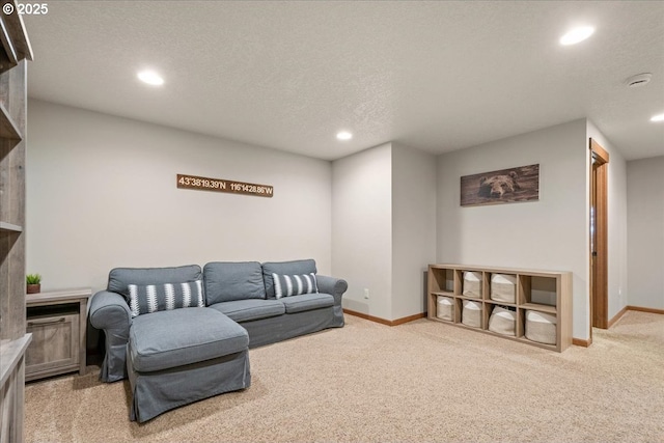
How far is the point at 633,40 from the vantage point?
79.3 inches

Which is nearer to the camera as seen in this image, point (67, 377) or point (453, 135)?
point (67, 377)

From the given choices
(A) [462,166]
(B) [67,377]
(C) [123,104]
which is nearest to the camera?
(B) [67,377]

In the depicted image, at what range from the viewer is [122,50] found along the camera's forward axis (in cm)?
216

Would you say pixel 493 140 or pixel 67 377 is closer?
pixel 67 377

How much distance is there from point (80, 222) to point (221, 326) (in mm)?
1934

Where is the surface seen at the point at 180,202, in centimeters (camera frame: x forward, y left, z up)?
(367, 180, 22)

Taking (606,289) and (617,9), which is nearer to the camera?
(617,9)

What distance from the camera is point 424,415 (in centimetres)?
202

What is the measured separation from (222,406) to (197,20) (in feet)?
8.20

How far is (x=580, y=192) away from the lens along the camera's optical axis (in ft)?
10.9

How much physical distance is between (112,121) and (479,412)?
4214mm

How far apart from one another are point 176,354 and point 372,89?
2575mm

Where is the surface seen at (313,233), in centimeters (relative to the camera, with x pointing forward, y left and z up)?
(492, 29, -20)

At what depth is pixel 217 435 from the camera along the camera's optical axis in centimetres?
183

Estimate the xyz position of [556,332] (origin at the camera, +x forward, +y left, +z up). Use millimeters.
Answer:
(3170, -2294, -1134)

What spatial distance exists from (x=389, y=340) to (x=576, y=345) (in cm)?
197

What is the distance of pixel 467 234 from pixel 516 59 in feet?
8.52

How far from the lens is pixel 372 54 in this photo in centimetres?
221

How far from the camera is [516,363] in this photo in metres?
2.85

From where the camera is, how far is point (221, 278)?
3.56 metres

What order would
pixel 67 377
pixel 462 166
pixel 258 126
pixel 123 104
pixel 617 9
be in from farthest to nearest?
1. pixel 462 166
2. pixel 258 126
3. pixel 123 104
4. pixel 67 377
5. pixel 617 9

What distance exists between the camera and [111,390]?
2352 mm
